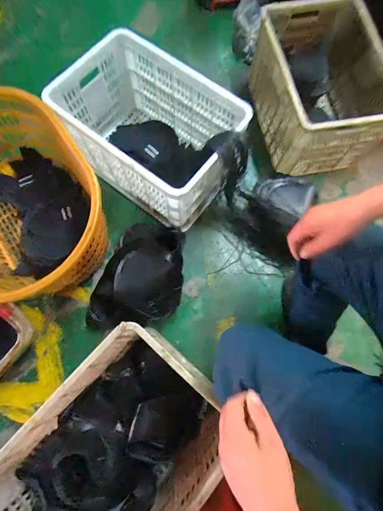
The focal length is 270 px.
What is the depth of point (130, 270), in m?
0.841
